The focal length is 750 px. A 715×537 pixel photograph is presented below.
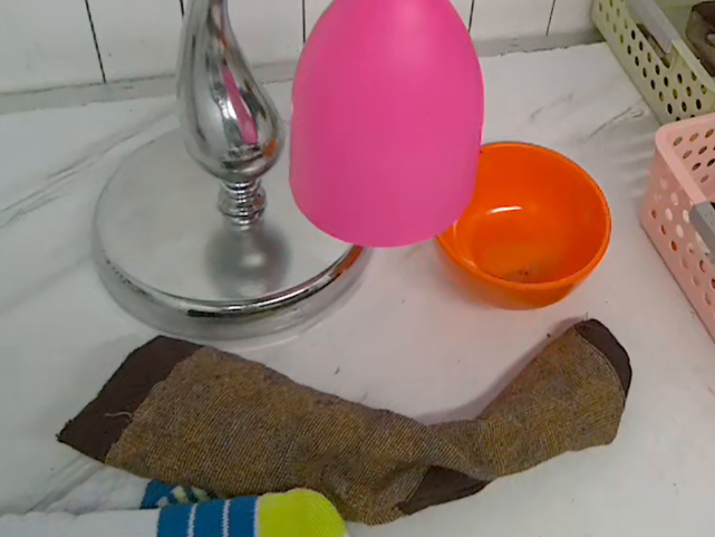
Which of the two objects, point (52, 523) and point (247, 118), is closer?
point (52, 523)

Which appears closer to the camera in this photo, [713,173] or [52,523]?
[52,523]

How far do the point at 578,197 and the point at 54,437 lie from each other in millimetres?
290

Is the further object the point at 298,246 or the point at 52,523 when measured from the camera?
the point at 298,246

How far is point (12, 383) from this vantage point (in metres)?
0.460

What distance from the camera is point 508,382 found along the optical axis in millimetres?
453

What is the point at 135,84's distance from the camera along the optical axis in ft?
1.920

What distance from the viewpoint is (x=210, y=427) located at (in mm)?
403

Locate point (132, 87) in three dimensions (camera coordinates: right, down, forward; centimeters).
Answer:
(-13.9, -11.7, 58.3)

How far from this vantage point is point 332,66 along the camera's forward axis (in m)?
0.305

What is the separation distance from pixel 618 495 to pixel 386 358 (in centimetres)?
15.0

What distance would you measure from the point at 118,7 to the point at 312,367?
0.932ft

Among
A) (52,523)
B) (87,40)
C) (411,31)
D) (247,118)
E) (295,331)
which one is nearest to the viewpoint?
(411,31)

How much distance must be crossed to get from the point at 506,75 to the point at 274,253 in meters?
0.246

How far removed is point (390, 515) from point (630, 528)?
12.6 cm

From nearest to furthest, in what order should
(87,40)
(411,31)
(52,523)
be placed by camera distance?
(411,31) < (52,523) < (87,40)

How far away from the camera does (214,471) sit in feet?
1.312

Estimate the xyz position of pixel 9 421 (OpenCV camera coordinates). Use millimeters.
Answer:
(-148, 62, 448)

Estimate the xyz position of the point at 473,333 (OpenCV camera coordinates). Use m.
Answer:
(0.071, 0.037, 0.471)

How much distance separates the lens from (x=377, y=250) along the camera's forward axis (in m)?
0.505

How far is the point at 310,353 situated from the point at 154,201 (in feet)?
0.399

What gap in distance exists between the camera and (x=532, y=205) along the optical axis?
19.55 inches

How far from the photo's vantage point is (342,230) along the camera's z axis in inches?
13.69
